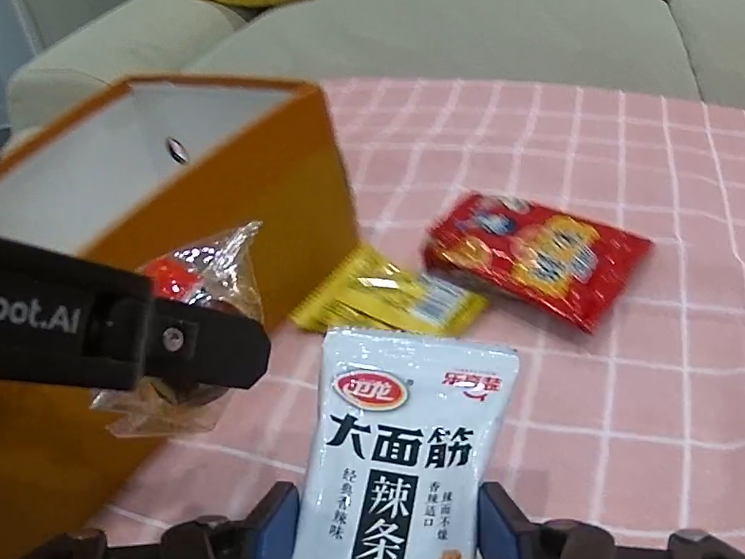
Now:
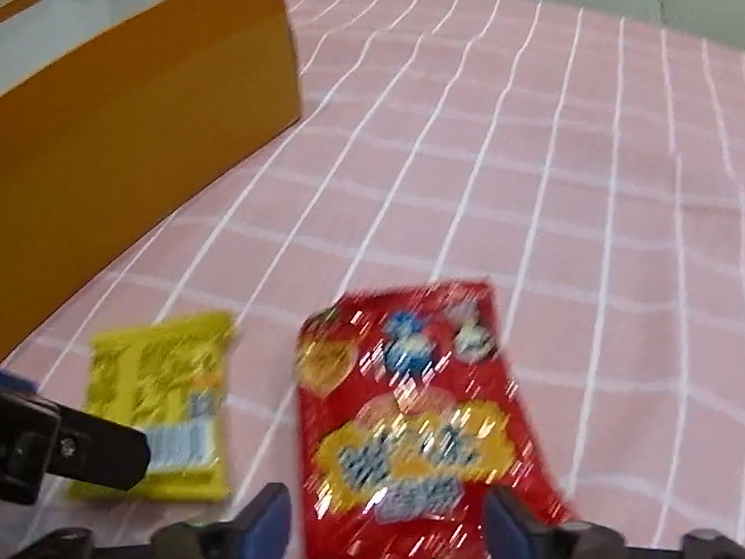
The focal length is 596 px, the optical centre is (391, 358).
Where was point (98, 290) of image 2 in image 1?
[174, 458]
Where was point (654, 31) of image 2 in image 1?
[695, 108]
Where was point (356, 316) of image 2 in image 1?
moved
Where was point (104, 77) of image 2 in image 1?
[158, 244]
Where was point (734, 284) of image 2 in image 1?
out of view
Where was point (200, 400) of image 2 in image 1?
moved
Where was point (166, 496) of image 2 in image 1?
out of view
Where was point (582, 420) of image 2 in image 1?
out of view
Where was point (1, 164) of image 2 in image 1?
hidden
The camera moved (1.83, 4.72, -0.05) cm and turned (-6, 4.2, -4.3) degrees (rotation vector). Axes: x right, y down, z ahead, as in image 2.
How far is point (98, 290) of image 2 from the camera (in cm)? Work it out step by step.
Same point in image 1: (174, 458)
Lens distortion: too large to triangulate
Depth by eye ≈ 28.0 cm
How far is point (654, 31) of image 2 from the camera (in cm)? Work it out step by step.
Same point in image 1: (695, 108)
Lens distortion: too large to triangulate
Depth by eye ≈ 43.9 cm
